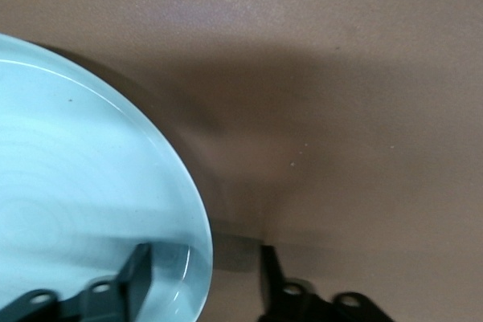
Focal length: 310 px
The left/right gap between the gripper fingers and the plate located at column 57, row 189 measures 7.1 centimeters left.
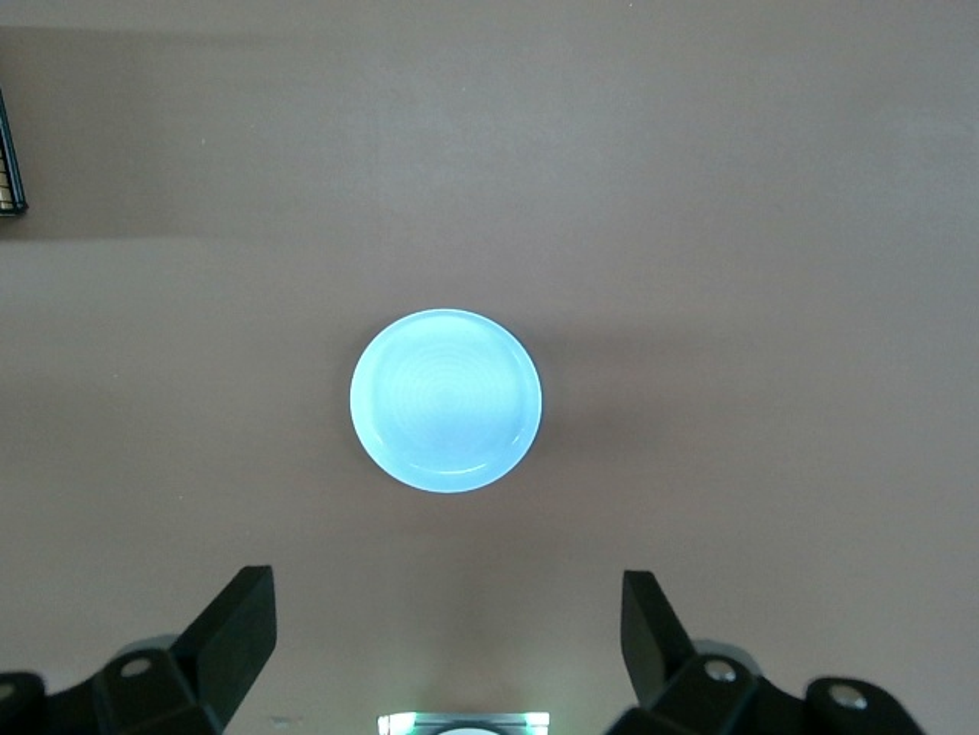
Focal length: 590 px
The left/right gap between the gripper fingers and the plate located at column 444, row 401 measures 3.4 centimeters left.
